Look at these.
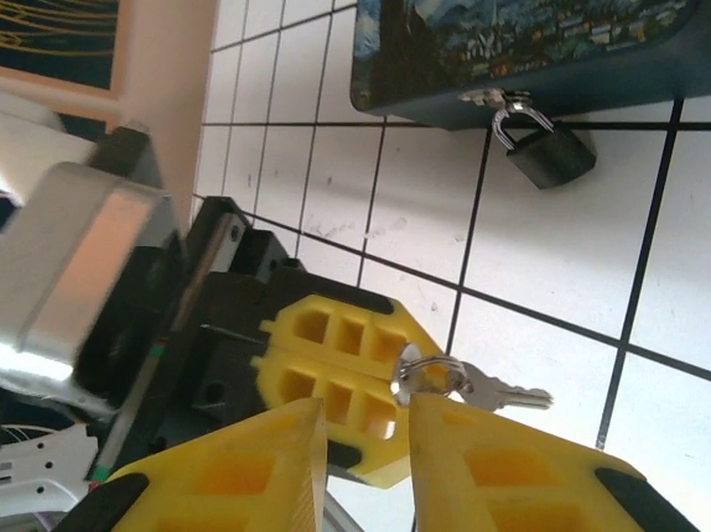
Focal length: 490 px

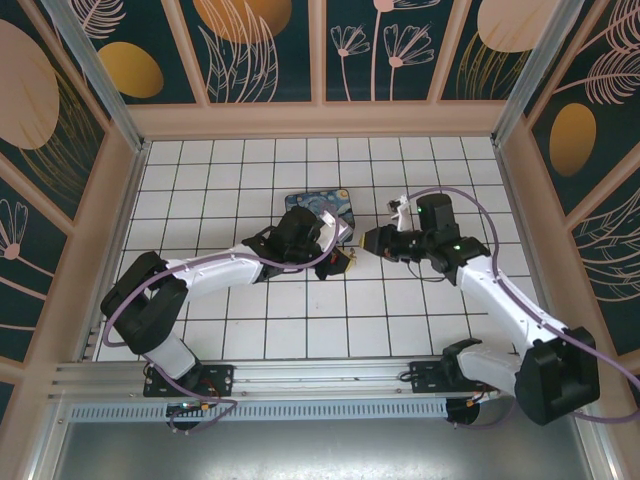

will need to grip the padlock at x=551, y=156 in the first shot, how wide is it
1.1 inches
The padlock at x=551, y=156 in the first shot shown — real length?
2.0 inches
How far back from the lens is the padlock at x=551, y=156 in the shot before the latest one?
9.2 inches
